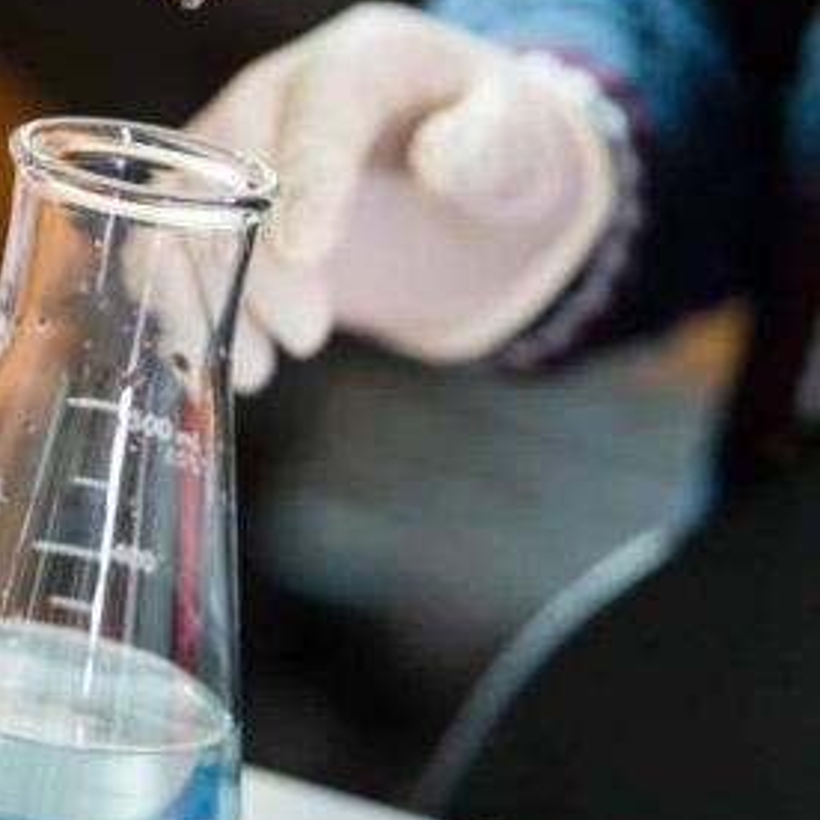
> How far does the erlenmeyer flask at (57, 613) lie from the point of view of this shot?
~81.1cm
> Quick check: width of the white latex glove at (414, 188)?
~9.6cm
